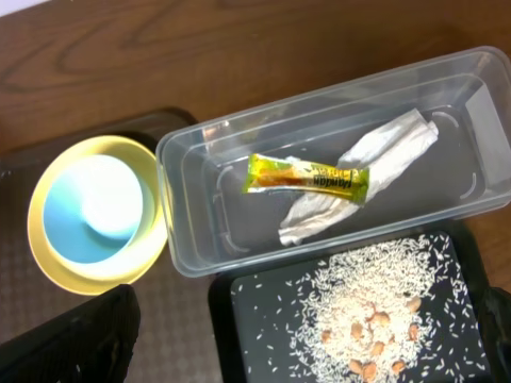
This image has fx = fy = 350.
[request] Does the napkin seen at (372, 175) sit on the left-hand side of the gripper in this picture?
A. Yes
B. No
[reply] B
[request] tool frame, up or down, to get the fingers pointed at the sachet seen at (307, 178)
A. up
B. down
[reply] B
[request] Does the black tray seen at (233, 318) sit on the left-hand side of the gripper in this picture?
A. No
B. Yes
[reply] B
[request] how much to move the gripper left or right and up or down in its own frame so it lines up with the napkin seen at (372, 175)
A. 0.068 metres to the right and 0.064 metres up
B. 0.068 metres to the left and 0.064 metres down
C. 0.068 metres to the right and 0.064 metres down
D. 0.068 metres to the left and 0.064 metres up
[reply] C
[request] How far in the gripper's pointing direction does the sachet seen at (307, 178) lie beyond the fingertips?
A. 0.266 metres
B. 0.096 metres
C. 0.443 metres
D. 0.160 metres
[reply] A
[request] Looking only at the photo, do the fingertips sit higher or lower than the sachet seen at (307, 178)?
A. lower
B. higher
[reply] A
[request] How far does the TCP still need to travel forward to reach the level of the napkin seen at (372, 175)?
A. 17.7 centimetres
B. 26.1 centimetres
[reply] B
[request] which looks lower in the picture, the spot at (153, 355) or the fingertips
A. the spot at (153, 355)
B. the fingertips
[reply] A
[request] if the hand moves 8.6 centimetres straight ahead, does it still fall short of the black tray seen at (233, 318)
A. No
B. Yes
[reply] B
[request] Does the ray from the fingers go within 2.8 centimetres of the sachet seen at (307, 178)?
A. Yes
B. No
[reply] B
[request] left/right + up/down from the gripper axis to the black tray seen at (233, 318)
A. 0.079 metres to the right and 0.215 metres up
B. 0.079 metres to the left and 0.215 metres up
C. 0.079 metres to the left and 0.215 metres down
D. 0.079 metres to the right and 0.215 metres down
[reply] C
